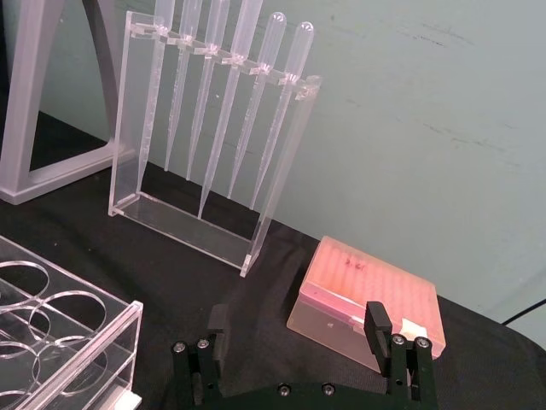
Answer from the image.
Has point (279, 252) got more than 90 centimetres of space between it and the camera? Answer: Nope.
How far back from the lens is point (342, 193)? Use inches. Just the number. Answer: 28.2
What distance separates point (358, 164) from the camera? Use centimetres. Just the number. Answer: 67.8
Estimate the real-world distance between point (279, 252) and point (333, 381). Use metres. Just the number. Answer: 0.144
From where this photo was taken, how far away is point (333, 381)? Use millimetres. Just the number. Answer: 266
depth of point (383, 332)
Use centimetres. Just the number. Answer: 14.8
